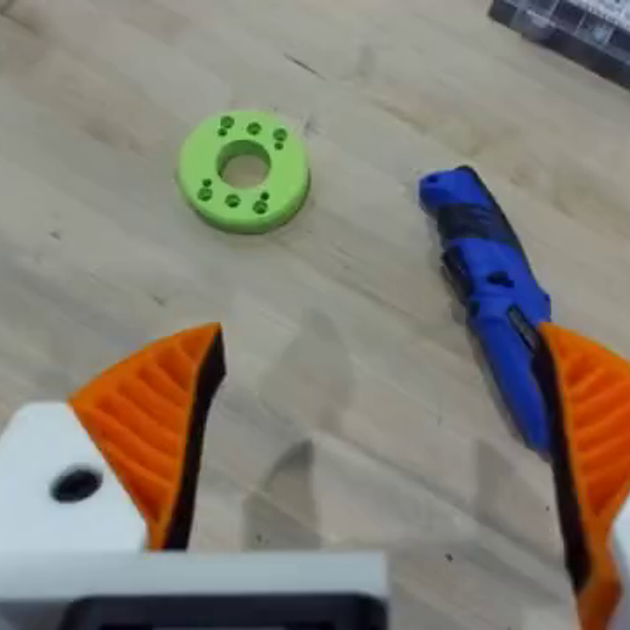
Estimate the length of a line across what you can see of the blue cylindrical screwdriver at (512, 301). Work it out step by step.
Physical size: about 5.2 cm
Endpoints: (468, 322), (541, 289)
Size in the image = sqrt((541 - 468)^2 + (322 - 289)^2) = 80 px
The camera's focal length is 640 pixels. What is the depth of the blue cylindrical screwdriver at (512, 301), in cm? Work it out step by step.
Depth = focal length * physical size / size in the image = 640 * 5.2 / 80 = 41.6 cm
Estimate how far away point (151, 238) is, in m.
0.44
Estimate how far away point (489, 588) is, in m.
0.40
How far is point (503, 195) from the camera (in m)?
0.48
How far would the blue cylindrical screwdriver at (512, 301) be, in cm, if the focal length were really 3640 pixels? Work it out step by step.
Depth = focal length * physical size / size in the image = 3640 * 5.2 / 80 = 236.6 cm
